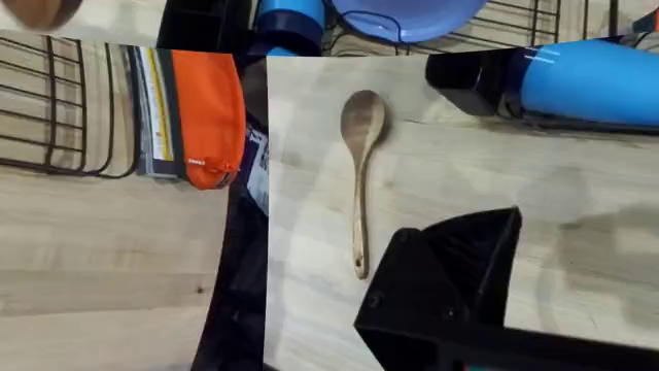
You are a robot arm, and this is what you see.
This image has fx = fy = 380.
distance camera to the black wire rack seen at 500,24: 496 mm
